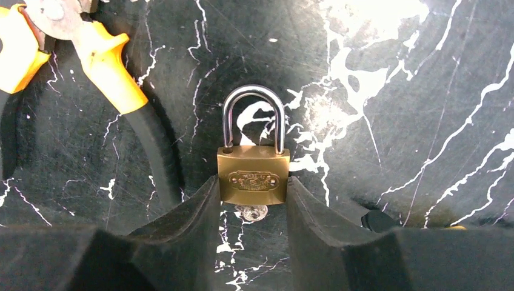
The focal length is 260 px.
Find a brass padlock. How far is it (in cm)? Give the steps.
Pixel: (252, 165)
Opposite edges: (223, 144), (283, 144)
Size in the image = 283 − 223 = 60 px
Actual size ≈ 3.1 cm
Distance from the camera = focal length × actual size ÷ size in the image = 260 × 3.1 ÷ 60 = 13.4 cm
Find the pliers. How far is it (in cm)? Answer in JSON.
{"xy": [40, 21], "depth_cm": 10.0}
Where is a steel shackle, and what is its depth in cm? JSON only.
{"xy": [248, 90], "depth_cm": 12.3}
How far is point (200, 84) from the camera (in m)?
0.124
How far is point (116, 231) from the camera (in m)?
0.172
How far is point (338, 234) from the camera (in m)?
0.070
